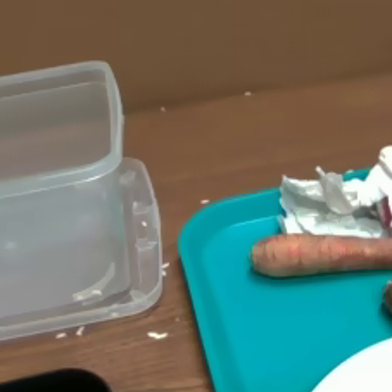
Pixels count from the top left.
line length point (356, 318) to point (183, 325) (millimeters): 99
line length point (14, 285) to point (315, 259) (millimeters): 180
line length point (225, 61) to point (265, 327) (millimeters): 348
depth of point (225, 61) (millimeters): 595
